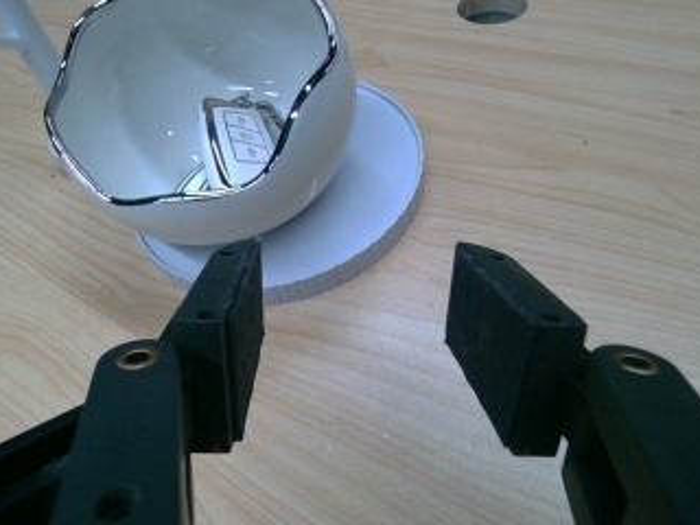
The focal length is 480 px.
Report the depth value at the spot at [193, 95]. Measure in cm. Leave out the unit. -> 25.7
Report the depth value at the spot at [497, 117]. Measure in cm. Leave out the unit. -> 28.8
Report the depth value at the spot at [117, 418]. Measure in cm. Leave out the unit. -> 5.7
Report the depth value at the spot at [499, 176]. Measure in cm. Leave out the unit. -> 26.0
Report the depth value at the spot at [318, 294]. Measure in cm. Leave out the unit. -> 22.9
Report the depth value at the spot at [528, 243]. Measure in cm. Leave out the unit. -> 23.2
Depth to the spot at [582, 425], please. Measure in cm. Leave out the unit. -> 7.4
